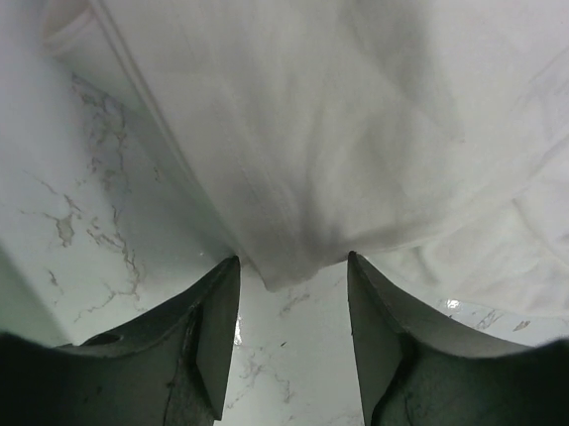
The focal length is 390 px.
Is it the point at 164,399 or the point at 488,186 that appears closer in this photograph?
the point at 164,399

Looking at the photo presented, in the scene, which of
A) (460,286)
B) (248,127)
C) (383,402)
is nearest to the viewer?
(383,402)

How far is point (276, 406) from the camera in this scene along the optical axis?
0.697ft

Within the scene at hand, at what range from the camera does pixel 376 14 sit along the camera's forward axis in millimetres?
106

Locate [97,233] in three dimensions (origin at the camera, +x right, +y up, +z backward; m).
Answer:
(-0.063, -0.007, -0.132)

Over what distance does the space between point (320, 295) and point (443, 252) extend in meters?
0.057

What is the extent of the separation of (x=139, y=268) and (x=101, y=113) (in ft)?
0.191

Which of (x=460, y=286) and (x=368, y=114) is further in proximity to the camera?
(x=460, y=286)

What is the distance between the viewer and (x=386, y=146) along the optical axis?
12.4 cm

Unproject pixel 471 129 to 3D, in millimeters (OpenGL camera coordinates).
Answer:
(60, 27, -123)

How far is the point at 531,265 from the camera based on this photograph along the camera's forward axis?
0.635 feet

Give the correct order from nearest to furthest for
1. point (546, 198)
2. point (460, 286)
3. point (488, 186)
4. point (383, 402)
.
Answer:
1. point (383, 402)
2. point (488, 186)
3. point (546, 198)
4. point (460, 286)

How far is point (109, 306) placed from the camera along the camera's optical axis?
15.0 centimetres

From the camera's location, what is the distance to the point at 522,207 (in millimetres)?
166

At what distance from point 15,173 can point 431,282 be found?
0.169 metres

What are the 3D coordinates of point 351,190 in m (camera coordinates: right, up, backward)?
(0.023, 0.008, -0.132)

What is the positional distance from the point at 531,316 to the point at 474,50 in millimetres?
172

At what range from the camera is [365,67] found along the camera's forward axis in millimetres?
113

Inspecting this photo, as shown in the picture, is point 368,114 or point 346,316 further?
point 346,316

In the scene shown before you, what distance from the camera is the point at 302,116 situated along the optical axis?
4.63 inches

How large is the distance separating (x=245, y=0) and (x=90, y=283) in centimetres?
10.9

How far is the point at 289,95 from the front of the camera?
114 millimetres

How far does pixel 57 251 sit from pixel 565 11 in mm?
182
